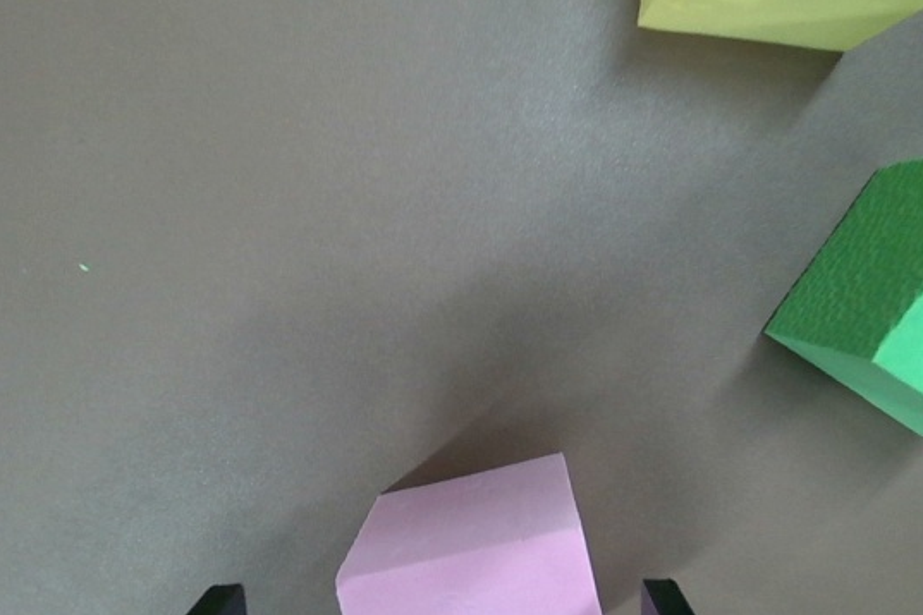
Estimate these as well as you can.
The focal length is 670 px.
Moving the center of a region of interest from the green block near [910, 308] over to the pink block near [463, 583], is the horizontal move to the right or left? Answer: Left
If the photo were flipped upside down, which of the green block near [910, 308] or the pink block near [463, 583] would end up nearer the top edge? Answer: The pink block
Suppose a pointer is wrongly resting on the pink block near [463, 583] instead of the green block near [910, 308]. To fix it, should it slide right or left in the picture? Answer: Right
